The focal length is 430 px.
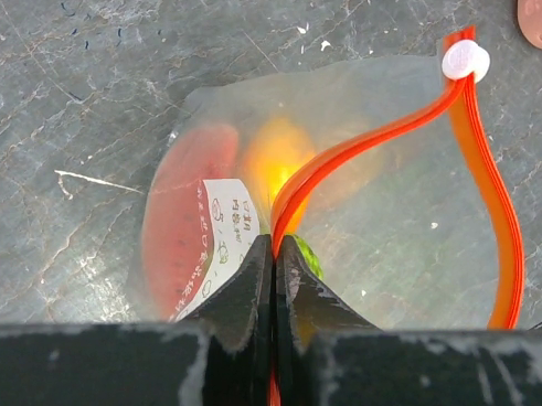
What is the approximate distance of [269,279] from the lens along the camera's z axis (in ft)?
0.35

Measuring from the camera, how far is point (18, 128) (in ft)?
1.09

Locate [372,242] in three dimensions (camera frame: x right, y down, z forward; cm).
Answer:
(9.5, 3.6, 40.3)

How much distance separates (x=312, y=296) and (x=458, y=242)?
0.38 m

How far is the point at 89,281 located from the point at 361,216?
0.24 meters

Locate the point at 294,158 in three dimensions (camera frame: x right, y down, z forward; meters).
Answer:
(0.021, -0.039, 0.378)

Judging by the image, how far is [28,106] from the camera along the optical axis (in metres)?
0.33

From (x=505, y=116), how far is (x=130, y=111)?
36.7 cm

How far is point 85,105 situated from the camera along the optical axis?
0.34 metres

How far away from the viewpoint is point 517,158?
1.442 feet

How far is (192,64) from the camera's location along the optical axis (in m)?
0.36

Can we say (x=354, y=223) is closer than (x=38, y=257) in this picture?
No

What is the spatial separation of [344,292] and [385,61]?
0.726ft

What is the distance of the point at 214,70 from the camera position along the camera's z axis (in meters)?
0.36

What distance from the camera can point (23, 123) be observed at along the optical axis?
33.3cm

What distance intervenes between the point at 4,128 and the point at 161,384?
1.193 feet

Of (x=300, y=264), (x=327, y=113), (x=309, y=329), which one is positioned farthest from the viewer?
(x=327, y=113)

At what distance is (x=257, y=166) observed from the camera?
37.0cm

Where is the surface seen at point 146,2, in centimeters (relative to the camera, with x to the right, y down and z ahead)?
(-10.3, -16.6, 35.1)

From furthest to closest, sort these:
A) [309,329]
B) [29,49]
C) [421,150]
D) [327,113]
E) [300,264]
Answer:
[421,150]
[327,113]
[29,49]
[300,264]
[309,329]

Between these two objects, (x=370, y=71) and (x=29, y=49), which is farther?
(x=370, y=71)

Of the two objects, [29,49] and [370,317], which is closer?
[29,49]

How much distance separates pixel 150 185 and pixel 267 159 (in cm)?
10.0
